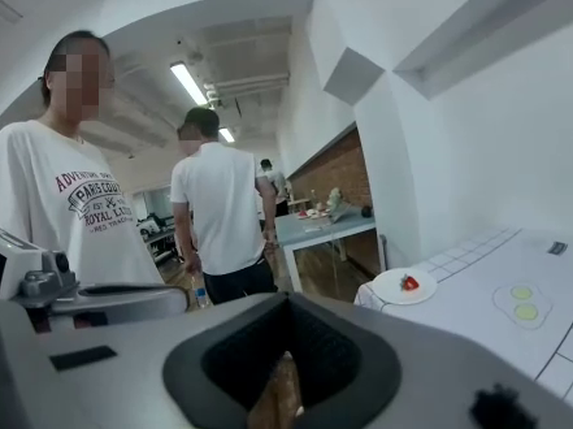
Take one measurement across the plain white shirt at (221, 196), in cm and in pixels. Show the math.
Physical size: about 63.4 cm
Opposite edges: (199, 149), (252, 264)
Size in the image = sqrt((252 - 199)^2 + (264 - 149)^2) = 127 px
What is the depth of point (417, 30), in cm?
51.7
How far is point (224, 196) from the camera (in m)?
0.913
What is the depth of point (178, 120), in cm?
408.0
